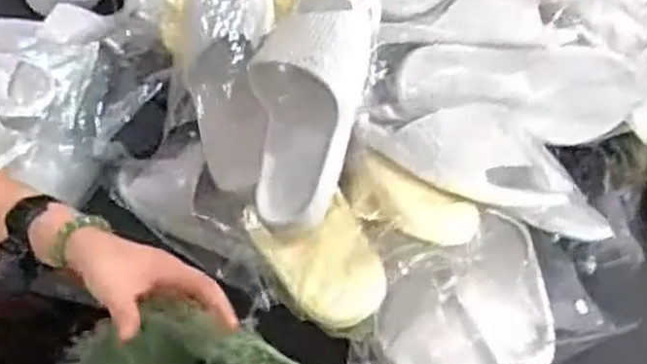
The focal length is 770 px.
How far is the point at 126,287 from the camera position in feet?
2.115

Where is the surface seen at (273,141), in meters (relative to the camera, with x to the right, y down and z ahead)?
(-0.053, -0.043, 0.818)

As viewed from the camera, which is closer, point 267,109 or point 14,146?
point 267,109

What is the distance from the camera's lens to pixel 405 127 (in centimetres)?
77.4

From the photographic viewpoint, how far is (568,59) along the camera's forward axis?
2.669 feet

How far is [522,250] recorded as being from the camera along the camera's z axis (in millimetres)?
841

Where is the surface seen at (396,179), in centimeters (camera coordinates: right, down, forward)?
(7.1, -0.2, 76.1)

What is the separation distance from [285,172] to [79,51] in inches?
18.94

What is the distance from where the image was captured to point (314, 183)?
2.636ft

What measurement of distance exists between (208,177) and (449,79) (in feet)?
0.986

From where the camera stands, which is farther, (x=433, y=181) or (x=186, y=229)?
(x=186, y=229)

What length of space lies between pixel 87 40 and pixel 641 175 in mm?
805

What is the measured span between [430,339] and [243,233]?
22.8 cm

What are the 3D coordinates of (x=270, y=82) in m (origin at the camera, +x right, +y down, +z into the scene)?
(-0.057, -0.108, 0.834)

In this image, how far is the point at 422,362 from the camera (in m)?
0.743

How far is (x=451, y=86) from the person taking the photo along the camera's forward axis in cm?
82.2

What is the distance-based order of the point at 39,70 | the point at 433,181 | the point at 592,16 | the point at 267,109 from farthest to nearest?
the point at 39,70 > the point at 592,16 > the point at 267,109 > the point at 433,181

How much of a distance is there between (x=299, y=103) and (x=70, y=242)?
10.65 inches

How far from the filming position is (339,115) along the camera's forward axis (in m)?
0.798

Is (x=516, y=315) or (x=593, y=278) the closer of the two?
(x=516, y=315)

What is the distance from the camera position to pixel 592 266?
87.6cm

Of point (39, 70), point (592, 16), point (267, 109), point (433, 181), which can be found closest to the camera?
point (433, 181)

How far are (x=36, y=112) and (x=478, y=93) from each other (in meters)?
0.594
